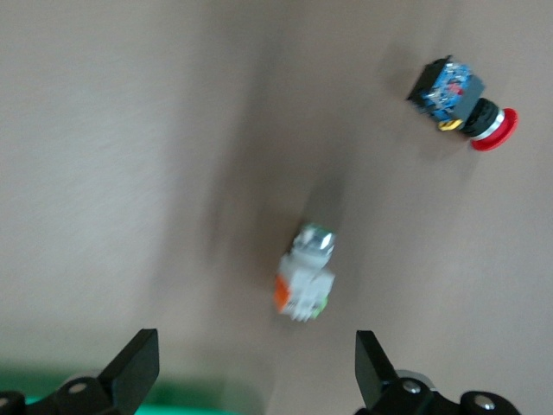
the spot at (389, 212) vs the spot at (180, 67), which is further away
spot at (389, 212)
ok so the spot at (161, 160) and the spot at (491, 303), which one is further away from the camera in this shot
spot at (491, 303)
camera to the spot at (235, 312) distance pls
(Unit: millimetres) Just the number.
259
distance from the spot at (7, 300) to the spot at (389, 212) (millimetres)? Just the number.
281
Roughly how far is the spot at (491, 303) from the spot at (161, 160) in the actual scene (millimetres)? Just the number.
322
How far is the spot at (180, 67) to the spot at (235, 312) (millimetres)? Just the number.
180
